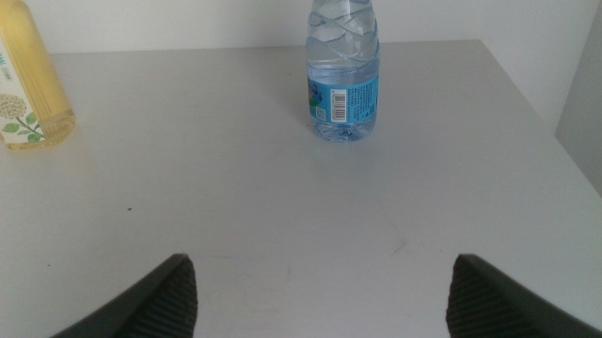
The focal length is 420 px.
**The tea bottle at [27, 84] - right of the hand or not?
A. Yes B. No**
B

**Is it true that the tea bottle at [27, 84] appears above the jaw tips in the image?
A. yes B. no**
A

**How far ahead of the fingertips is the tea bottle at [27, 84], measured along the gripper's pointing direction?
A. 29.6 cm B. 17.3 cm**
A

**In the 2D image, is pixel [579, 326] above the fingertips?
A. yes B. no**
B

